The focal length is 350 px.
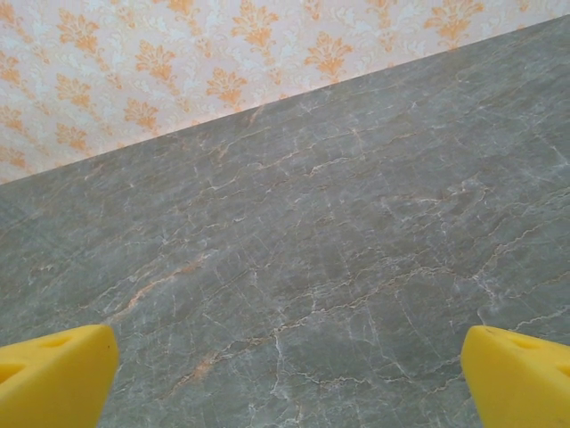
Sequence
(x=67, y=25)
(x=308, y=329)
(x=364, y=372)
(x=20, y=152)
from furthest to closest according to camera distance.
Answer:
(x=20, y=152), (x=67, y=25), (x=308, y=329), (x=364, y=372)

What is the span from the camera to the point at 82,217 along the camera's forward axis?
1.511 ft

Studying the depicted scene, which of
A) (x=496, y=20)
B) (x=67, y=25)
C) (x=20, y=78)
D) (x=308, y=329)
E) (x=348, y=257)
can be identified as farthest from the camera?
(x=20, y=78)

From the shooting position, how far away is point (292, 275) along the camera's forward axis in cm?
28.6

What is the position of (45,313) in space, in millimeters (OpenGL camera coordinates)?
(-256, -108, -364)

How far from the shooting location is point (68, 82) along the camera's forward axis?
48.3 cm

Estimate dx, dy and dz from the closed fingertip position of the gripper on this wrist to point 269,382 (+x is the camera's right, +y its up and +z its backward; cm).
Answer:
(-1.4, -8.2, -14.4)

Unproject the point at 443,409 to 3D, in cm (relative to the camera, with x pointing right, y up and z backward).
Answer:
(8.7, -11.2, -19.4)

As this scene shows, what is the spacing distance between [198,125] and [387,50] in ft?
0.905

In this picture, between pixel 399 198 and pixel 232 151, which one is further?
pixel 232 151

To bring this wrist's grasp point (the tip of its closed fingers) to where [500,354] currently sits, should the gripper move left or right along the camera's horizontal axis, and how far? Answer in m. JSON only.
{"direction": "right", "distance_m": 0.048}

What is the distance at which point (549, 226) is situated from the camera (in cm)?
23.7

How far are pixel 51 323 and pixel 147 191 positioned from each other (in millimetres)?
178

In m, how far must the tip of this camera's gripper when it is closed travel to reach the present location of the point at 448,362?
0.159

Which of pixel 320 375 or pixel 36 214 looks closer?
pixel 320 375

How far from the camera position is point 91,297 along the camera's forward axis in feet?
1.166

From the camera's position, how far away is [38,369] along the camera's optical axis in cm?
6.7

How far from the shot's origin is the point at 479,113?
12.83 inches

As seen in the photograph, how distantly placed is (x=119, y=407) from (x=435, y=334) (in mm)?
239

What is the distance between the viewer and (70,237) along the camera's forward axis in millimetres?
440

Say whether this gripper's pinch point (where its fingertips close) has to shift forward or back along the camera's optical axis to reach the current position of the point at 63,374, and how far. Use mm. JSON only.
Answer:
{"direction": "back", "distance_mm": 20}

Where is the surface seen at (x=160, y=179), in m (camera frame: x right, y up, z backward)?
(-0.166, 0.041, -0.450)

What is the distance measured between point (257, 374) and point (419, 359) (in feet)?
0.358

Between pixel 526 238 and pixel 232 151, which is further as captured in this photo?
pixel 232 151

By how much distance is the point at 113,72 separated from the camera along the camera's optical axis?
466 millimetres

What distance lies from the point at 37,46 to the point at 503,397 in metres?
0.584

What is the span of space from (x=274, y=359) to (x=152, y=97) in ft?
1.329
